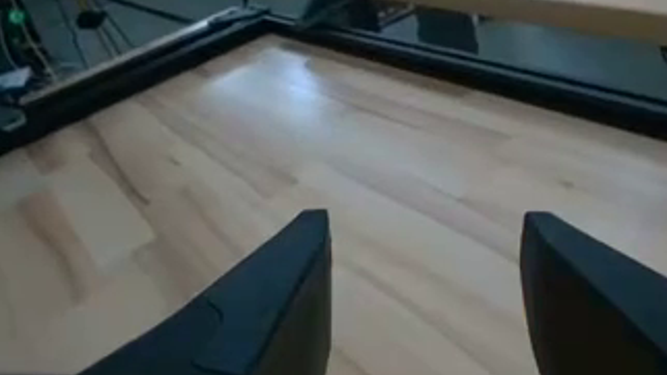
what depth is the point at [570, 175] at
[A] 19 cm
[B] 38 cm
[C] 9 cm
[B]
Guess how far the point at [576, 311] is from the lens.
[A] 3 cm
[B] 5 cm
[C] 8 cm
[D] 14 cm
[C]
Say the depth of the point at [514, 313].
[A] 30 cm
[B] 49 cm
[A]
